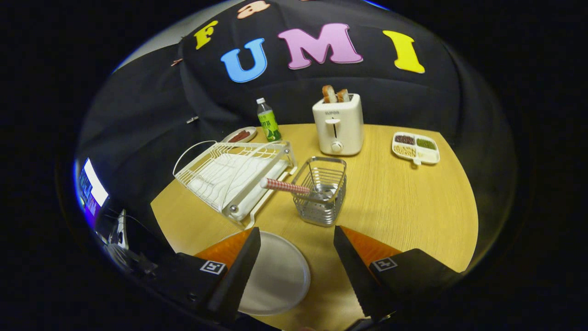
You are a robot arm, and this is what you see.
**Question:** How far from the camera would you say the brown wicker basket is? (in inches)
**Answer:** I can't answer that: there isn't a brown wicker basket in the photo.

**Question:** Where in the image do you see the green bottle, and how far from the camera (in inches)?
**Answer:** [268, 121], 20.4 in

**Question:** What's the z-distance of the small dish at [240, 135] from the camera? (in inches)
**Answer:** 28.4 in

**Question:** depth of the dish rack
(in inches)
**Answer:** 18.3 in

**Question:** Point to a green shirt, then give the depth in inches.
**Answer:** I don't see the green shirt anywhere in the frame.

